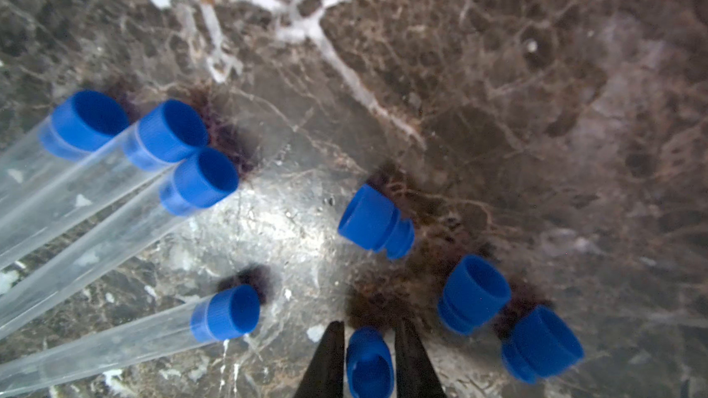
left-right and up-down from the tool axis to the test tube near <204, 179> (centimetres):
left by 5, then up by 5
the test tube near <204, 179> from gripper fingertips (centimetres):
7
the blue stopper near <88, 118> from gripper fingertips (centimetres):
11
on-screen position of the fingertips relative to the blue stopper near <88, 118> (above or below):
below
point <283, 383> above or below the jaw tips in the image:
below
